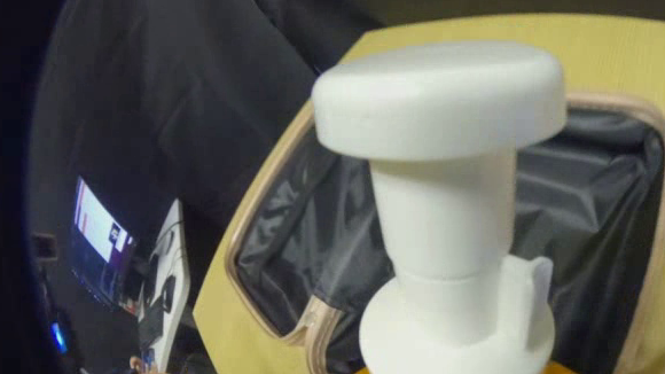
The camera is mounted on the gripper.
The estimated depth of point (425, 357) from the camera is 7 cm.
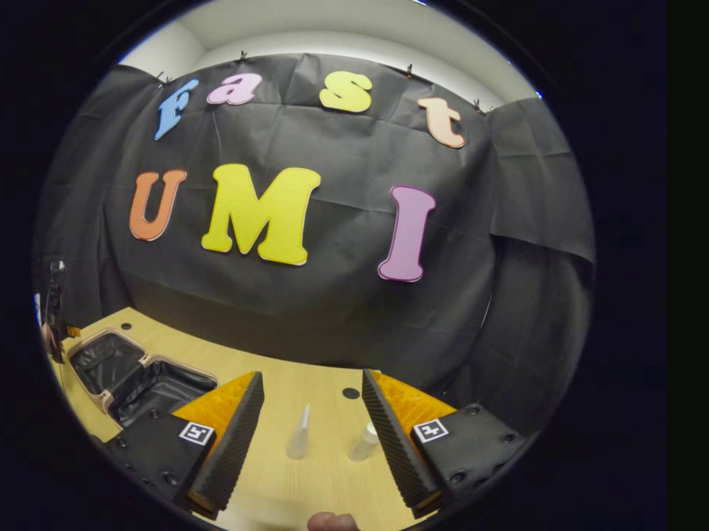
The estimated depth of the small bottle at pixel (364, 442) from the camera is 35 cm.
